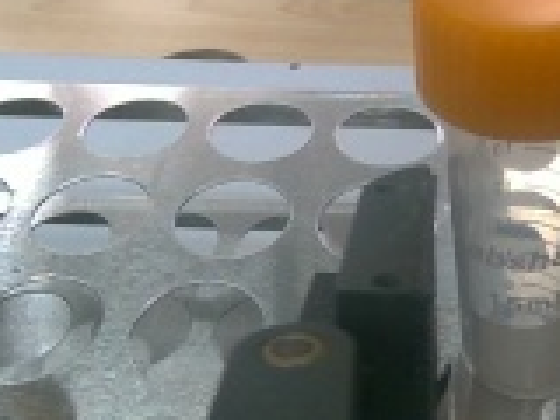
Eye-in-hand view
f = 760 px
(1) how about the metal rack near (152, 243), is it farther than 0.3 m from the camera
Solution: no
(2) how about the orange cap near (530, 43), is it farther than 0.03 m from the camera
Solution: yes
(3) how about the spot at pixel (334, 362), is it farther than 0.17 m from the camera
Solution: no
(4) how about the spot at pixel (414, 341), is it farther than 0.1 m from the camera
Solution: no
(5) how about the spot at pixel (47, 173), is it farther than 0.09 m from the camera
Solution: yes
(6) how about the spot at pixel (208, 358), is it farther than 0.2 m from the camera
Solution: no
